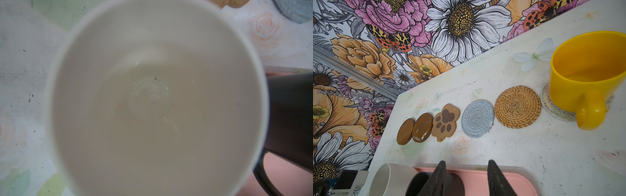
**Find the left/right offset of the cream woven coaster near (558, 110) relative to the tips of the gripper. [inches] Format: JSON Use signs: + is right.**
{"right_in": 7.5}

**How far past the fingertips, in the pointing direction, is the cream woven coaster near (558, 110) (inches)? Format: JSON**
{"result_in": 5.1}

